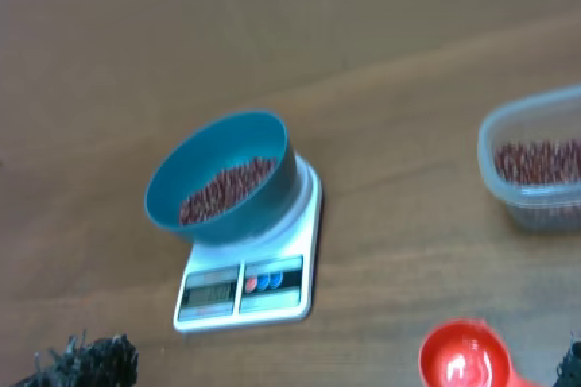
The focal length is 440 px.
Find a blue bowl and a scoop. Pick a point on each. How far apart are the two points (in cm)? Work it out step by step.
Blue bowl: at (248, 135), depth ≈ 51.8 cm
Scoop: at (472, 382), depth ≈ 31.3 cm
Offset across the image ≈ 29.4 cm
Depth offset = 51.8 - 31.3 = 20.5 cm
Straight-line distance = √(offset across the image² + depth offset²) = √(29.4² + 20.5²) = 35.8 cm
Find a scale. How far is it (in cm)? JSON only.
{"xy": [248, 277], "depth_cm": 45.1}
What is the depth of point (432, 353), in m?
0.327
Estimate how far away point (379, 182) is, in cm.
50.5
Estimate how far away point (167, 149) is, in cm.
73.4
